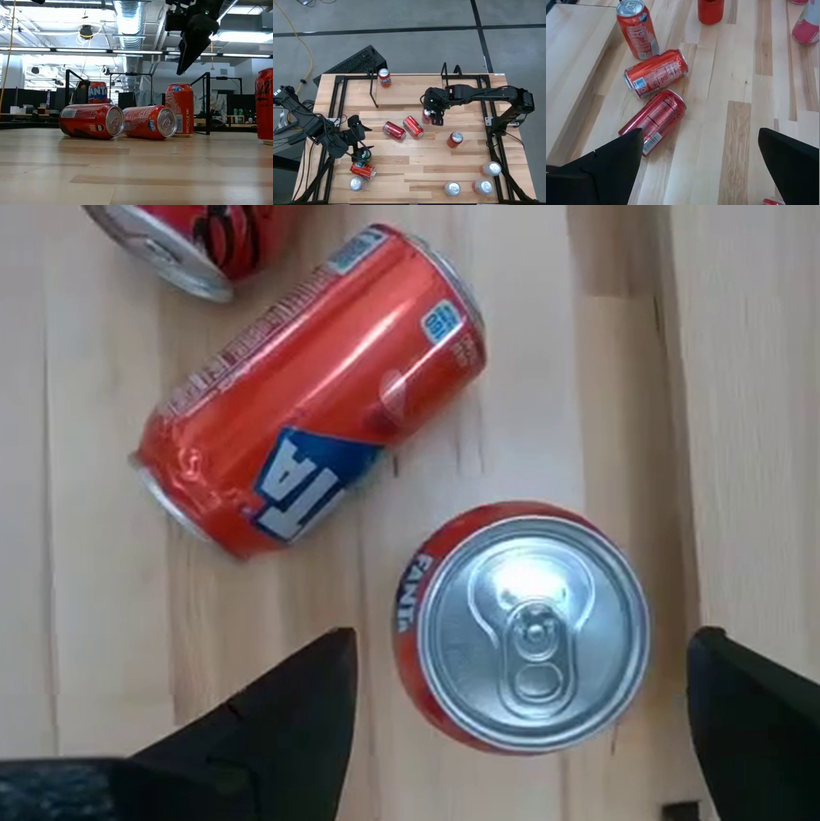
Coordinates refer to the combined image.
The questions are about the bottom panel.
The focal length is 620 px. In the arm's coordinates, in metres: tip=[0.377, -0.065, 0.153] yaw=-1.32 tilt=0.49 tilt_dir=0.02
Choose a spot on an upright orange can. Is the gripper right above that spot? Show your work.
Upright orange can: pixel (523, 630)
Where the gripper would land: (499, 649)
Gap right in the image ≈ 0.005 m
Gap up in the image ≈ 0.004 m
Image right, in the arm's axes = (cos(yaw), sin(yaw)) = (cos(-1.32), sin(-1.32)) = (0.248, -0.969)
Image up, in the arm's axes = (-sin(yaw), cos(yaw)) = (0.969, 0.248)
Move = gap right × image right + gap up × image up = 0.005 × (0.248, -0.969) + 0.004 × (0.969, 0.248) = (0.005, -0.004) m
Goal = tip + move = (0.377, -0.065) + (0.005, -0.004) = (0.382, -0.069) m
Distance to move = √(0.005² + (-0.004)²) = 0.006 m
Lined up (within 0.02 m)? 0.006 < 0.02, so yes
